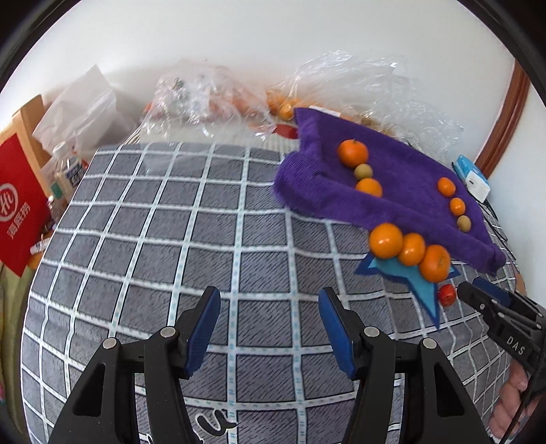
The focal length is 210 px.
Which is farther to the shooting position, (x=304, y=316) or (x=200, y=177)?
(x=200, y=177)

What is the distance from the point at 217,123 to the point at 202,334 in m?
0.251

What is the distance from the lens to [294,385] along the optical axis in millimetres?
109

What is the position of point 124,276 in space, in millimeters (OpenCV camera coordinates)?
(-113, 30, 133)

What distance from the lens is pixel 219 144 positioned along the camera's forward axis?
9.17 inches

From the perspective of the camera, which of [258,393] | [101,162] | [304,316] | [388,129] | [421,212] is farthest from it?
[388,129]

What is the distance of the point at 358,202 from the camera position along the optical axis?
18.0cm

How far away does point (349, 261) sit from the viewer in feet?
0.576

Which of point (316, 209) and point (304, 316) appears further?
point (316, 209)

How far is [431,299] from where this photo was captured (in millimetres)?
161

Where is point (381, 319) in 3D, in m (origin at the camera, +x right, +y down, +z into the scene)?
(0.090, 0.066, 0.142)

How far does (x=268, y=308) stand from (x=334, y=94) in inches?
15.60

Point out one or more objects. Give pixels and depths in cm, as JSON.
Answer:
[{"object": "grey checked cloth", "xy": [143, 246], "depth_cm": 15.2}]

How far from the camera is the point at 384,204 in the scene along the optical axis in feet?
0.580

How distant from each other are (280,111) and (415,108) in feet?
0.998

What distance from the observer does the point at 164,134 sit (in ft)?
0.718

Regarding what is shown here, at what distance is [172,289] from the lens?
136 millimetres

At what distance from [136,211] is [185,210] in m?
0.051
